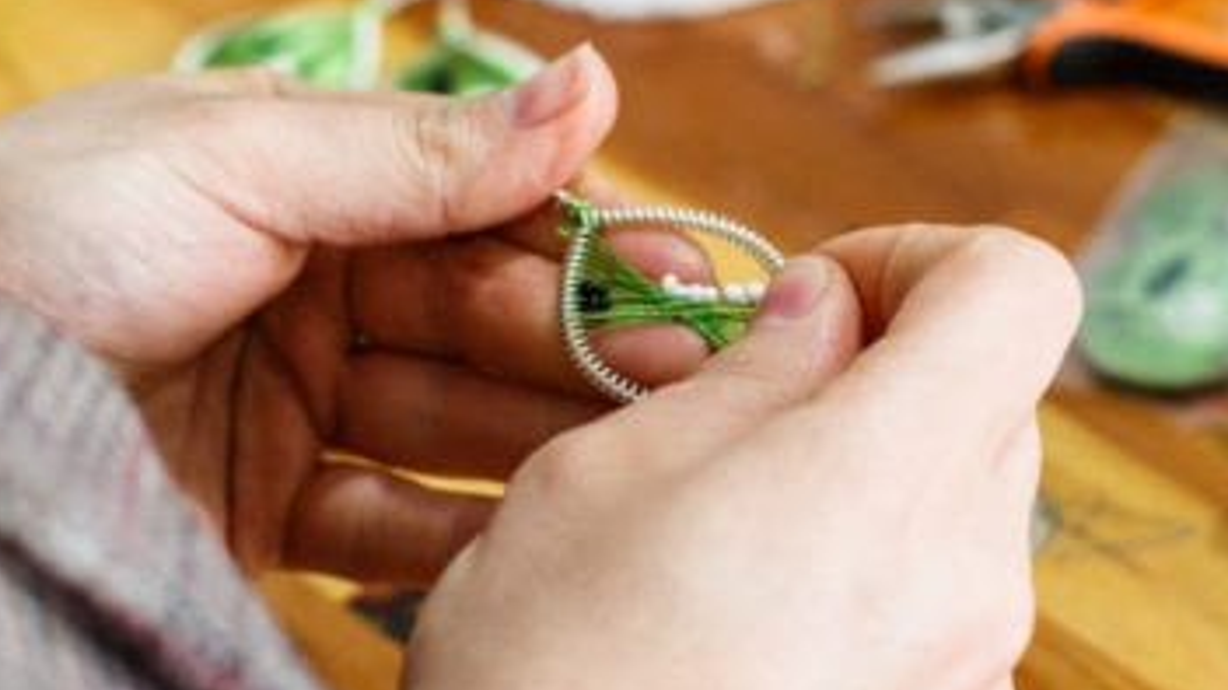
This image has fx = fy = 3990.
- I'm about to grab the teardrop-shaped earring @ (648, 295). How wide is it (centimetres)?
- Looks like 4.4 cm.
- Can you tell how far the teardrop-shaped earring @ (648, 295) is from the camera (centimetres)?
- Close to 90.6 cm.
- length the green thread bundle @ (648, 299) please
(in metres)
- Probably 0.039 m.
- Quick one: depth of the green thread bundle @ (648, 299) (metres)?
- I'd estimate 0.906 m.
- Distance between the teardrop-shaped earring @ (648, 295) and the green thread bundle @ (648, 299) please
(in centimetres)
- ~0.1 cm
